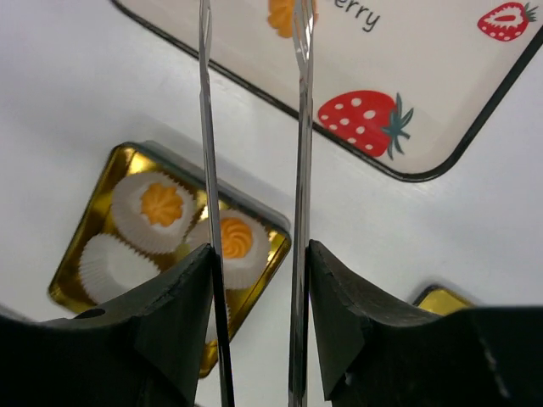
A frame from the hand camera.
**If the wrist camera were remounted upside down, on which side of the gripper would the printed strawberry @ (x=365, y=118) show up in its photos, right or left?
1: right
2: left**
2: left

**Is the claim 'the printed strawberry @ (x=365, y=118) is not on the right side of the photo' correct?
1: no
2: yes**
1: no

